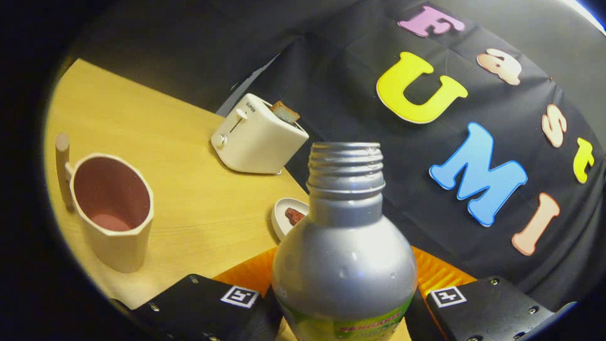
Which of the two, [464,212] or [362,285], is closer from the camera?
[362,285]

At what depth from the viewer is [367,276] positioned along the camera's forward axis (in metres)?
0.06

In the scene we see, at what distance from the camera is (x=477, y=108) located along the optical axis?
0.51 m

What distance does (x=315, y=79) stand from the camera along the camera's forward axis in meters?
0.79

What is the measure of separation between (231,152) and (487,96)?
0.87 m

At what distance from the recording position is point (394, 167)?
619 mm

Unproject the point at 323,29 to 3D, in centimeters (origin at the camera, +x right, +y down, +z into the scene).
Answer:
(6.2, -83.8, 83.6)

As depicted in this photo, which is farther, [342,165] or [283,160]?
[283,160]

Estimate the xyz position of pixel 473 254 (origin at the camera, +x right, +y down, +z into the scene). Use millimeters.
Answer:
(535, 333, 453)

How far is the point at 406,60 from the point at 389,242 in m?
0.86

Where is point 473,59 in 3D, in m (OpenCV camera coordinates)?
(0.688, -0.547, 0.523)

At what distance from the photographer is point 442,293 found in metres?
0.06

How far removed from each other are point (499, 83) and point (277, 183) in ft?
3.12

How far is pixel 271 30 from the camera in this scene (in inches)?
30.74

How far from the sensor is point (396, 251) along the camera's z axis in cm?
7.2

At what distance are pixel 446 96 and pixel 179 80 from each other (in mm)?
1117

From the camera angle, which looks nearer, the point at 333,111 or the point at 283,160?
the point at 283,160

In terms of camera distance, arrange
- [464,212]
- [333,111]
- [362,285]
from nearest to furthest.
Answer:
[362,285], [464,212], [333,111]

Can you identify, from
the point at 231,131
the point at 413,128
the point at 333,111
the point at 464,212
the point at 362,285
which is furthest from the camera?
the point at 333,111

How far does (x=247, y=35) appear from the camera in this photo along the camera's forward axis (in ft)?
2.44

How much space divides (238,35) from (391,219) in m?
1.08

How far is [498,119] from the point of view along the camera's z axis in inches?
18.49

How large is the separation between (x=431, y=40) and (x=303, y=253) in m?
1.04
